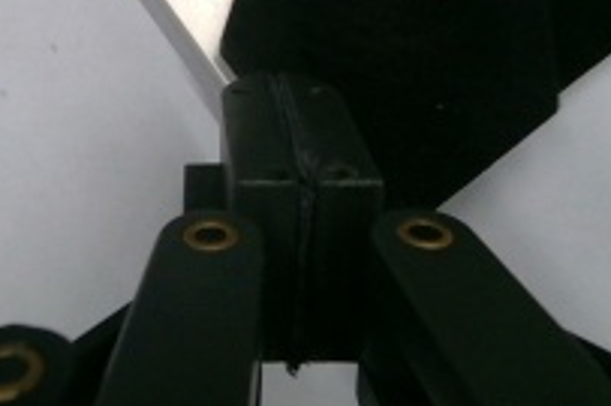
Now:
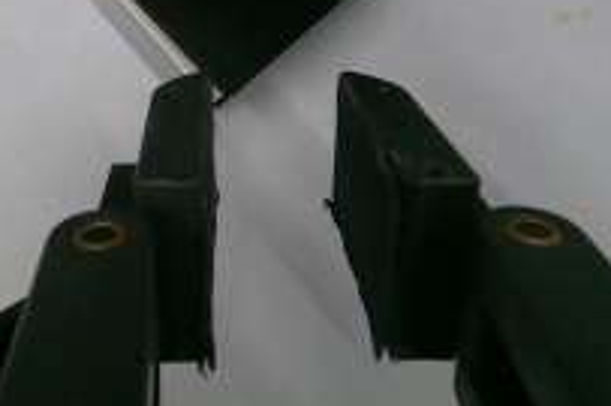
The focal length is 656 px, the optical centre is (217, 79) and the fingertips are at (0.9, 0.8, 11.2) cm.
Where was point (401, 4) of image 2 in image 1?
[549, 158]
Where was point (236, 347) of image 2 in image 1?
out of view
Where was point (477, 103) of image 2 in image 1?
out of view
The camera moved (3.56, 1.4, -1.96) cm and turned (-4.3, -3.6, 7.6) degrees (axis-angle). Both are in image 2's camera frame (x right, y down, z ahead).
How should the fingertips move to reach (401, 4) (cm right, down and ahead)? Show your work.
Match in image 1: (549, 158)
Lens distortion: small
Without the rotation = (549, 158) rotated by (4.3, 3.6, -7.6) degrees = (606, 62)
Disparity in x = 606 - 401 = 205 px
Pixels from centre = 606 - 217 = 389 px
Depth = (focal length * move right - pixels from centre * move ahead) / disparity = (656 * 3.56 - 389 * (-1.96)) / 205 = (2335.36 - (-762.44)) / 205 = 3097.8 / 205 = 15.1 cm
Right of the camera = (x - centre x) * depth / focal length = (401 - 217) * 15.1 / 656 = 4.2 cm
Down from the camera = (y - centre y) * depth / focal length = (4 - 79) * 15.1 / 656 = -1.7 cm
From the fingertips = (right, down, depth) - fingertips = (4.2, -1.7, 15.1) - (0.9, 0.8, 11.2) = (3.3, -2.5, 3.9) cm
Between the fingers? no
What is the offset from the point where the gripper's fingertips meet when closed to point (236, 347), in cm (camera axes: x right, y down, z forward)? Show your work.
Match in image 1: out of view, so can't triangulate
Depth: about 13.5 cm
Right of the camera = (x - centre x) * depth / focal length = (236 - 217) * 13.5 / 656 = 0.4 cm
Down from the camera = (y - centre y) * depth / focal length = (347 - 79) * 13.5 / 656 = 5.5 cm
From the fingertips = (right, down, depth) - fingertips = (0.4, 5.5, 13.5) - (0.9, 0.8, 11.2) = (-0.5, 4.7, 2.3) cm
Between the fingers? no
